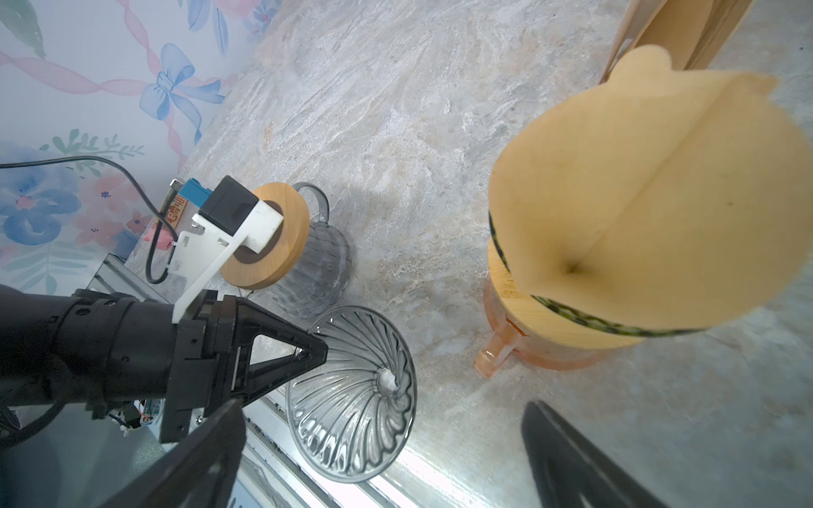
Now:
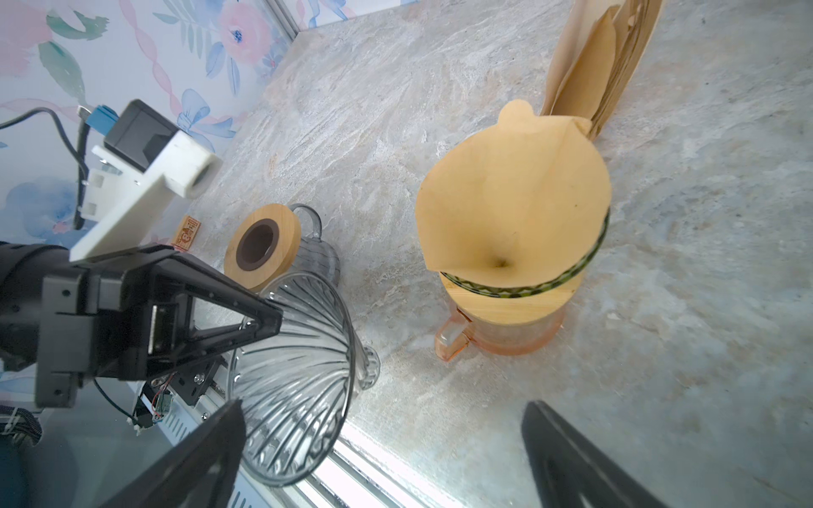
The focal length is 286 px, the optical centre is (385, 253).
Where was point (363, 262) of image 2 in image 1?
[377, 252]
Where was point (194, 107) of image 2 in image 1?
[175, 66]
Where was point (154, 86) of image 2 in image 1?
[128, 38]
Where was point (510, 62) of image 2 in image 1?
[550, 19]
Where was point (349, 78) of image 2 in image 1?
[355, 36]
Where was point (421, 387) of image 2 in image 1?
[450, 400]
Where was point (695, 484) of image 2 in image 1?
out of view
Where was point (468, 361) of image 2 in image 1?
[505, 372]
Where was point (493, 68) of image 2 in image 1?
[529, 26]
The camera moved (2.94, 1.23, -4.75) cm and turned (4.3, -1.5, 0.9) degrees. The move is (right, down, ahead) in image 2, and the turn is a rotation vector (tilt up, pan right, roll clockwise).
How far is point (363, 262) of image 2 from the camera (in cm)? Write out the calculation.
In image 1: (377, 252)
Lens distortion: small
With the camera's turn undone = (377, 252) rotated by (-4.3, 1.5, -0.9) degrees = (385, 274)
Shift in x = 385 − 363 = 22 px
Pixels from centre = 385 − 385 = 0 px
Depth = (focal length × move right − pixels from centre × move ahead) ÷ shift = (286 × 2.94 − 0 × (-4.75)) ÷ 22 = (840.84 − 0) ÷ 22 = 840.84 ÷ 22 = 38.2 cm
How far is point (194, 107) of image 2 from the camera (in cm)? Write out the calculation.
In image 1: (175, 66)
Lens distortion: small, but non-square pixels can throw off triangulation
Estimated depth ≈ 67.9 cm
